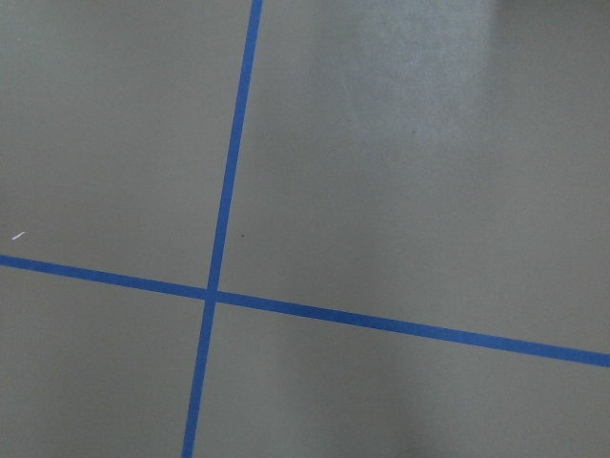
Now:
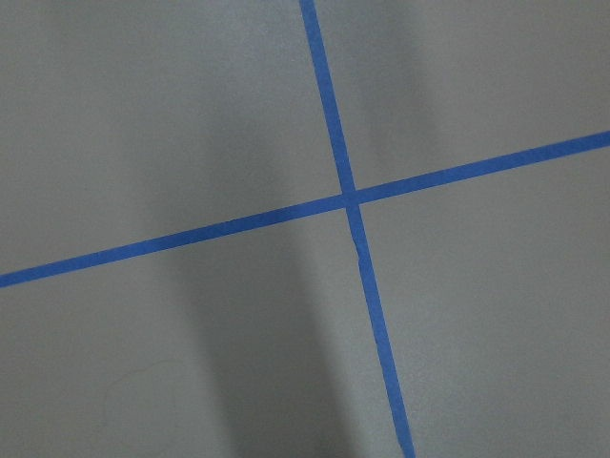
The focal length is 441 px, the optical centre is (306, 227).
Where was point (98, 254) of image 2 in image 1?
[438, 328]
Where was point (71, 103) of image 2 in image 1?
[468, 190]
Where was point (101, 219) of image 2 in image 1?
[454, 300]
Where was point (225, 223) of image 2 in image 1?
[574, 350]
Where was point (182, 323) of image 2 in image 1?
[494, 422]
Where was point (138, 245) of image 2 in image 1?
[481, 336]
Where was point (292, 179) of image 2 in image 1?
out of view
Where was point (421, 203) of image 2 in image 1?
out of view
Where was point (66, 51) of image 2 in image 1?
[482, 144]
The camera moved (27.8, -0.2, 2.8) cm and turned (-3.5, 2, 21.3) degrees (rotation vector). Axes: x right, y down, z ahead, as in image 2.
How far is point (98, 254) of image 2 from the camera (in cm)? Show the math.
Match in image 1: (438, 328)
Lens distortion: small
With the camera's turn undone = (438, 328) rotated by (3.5, -2, -21.3) degrees = (443, 249)
Shift in x = 443 - 98 = 345 px
Pixels from centre = 443 - 306 = 137 px
Depth = (focal length * move right - pixels from centre * move ahead) / shift = (441 * 27.8 - 137 * 2.8) / 345 = (12259.8 - 383.6) / 345 = 11876.2 / 345 = 34.4 cm
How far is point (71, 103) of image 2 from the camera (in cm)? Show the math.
Match in image 1: (468, 190)
Lens distortion: small
With the camera's turn undone = (468, 190) rotated by (3.5, -2, -21.3) degrees = (423, 110)
Shift in x = 423 - 71 = 352 px
Pixels from centre = 423 - 306 = 117 px
Depth = (focal length * move right - pixels from centre * move ahead) / shift = (441 * 27.8 - 117 * 2.8) / 352 = (12259.8 - 327.6) / 352 = 11932.2 / 352 = 33.9 cm
